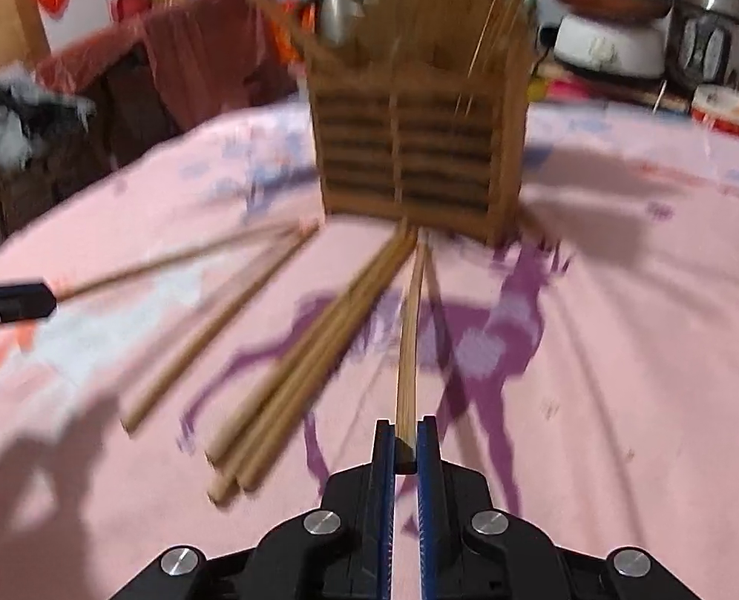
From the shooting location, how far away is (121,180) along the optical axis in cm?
53.7

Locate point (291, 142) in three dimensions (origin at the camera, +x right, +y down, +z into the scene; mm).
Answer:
(-97, -193, 533)

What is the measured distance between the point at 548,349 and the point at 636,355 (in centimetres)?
4.6

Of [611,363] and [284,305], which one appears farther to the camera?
[284,305]

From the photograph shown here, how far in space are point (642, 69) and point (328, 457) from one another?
0.848 meters

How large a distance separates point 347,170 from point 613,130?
1.123ft

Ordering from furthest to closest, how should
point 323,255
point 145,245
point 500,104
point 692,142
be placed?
point 692,142
point 145,245
point 323,255
point 500,104

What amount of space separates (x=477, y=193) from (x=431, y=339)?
11.0 cm

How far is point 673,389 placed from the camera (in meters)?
0.178

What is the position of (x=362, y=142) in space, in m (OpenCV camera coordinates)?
(-0.006, -0.111, 0.307)

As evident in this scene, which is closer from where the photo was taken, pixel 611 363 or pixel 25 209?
pixel 611 363

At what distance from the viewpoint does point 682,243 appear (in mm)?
271

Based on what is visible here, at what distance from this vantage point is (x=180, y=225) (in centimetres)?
37.7

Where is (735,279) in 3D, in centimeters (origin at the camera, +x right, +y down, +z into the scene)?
(24.3, -1.7, 23.3)

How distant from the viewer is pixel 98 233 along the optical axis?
402 mm

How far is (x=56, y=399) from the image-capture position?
0.733 feet

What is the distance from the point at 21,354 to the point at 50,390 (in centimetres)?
6.6

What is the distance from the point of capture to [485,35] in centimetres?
22.1

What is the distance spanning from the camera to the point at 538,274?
260 mm

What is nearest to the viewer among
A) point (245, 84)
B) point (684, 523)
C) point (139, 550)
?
point (684, 523)

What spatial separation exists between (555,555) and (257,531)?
0.132 meters

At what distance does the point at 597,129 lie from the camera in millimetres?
459

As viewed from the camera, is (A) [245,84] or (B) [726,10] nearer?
(B) [726,10]
